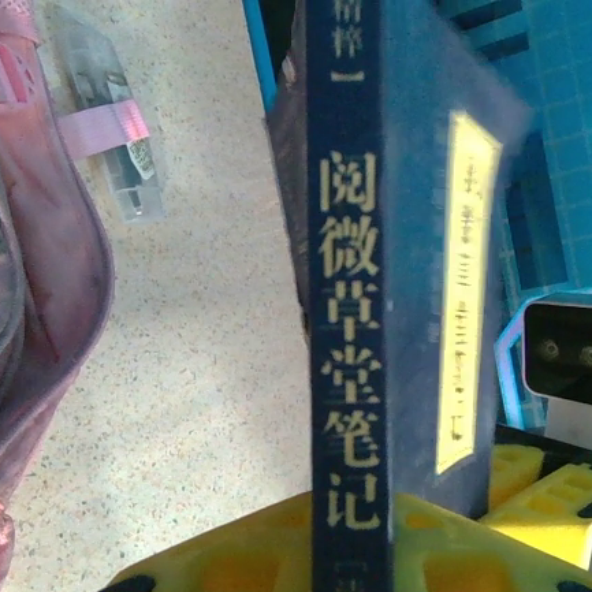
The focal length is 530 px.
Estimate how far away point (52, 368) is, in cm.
21.8
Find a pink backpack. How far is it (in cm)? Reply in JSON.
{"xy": [10, 260], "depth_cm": 19.9}
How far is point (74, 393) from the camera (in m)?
0.306
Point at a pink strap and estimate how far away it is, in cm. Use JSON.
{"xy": [101, 129], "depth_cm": 34.6}
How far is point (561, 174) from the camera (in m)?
0.594
